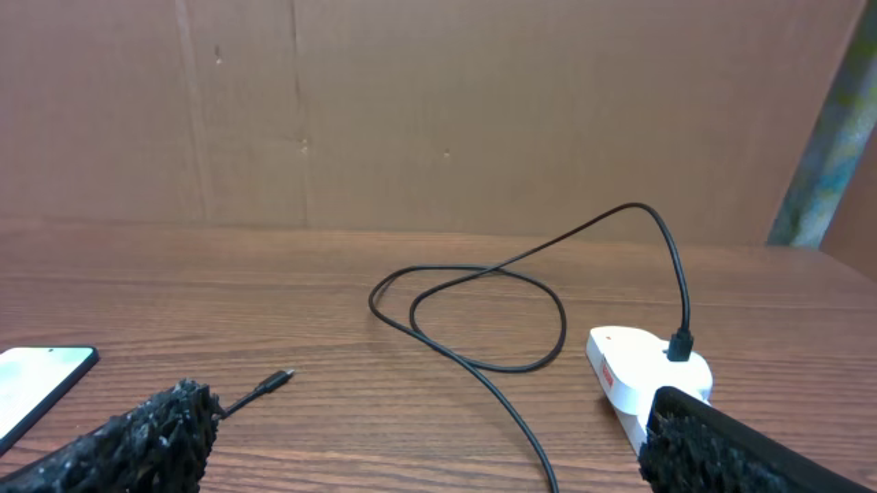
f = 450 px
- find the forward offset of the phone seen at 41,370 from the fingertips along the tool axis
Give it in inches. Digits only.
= 7.9
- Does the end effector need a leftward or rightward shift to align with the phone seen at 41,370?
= left
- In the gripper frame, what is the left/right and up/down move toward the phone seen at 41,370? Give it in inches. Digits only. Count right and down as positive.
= -12.2, 6.4
